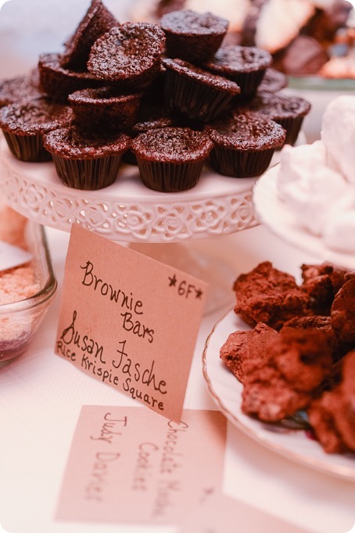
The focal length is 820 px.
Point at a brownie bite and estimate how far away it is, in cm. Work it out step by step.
Pixel: (86, 156)
Edge pixels: (44, 147), (120, 161)
Apparent size = sqrt((120 - 44)^2 + (161 - 147)^2) = 77 px
Physical size: about 4.3 cm
Distance = focal length * physical size / apparent size = 820 * 4.3 / 77 = 45.8 cm
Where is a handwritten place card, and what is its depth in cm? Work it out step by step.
Pixel: (129, 320)
Edge pixels: (73, 227), (181, 413)
Apparent size = sqrt((181 - 73)^2 + (413 - 227)^2) = 215 px
Physical size: about 11.7 cm
Distance = focal length * physical size / apparent size = 820 * 11.7 / 215 = 44.6 cm
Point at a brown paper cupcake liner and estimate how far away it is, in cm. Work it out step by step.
Pixel: (87, 172)
Edge pixels: (56, 171), (118, 170)
Apparent size = sqrt((118 - 56)^2 + (171 - 170)^2) = 62 px
Physical size: about 3.4 cm
Distance = focal length * physical size / apparent size = 820 * 3.4 / 62 = 45.0 cm
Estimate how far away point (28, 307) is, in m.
0.451
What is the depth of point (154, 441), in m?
0.421
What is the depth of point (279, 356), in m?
0.398
